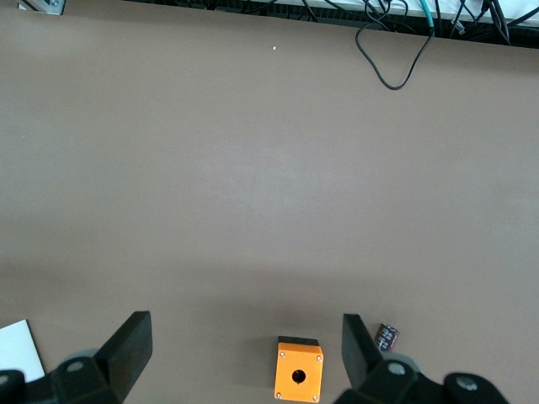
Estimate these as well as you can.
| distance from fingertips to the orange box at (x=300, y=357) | 409 mm. |
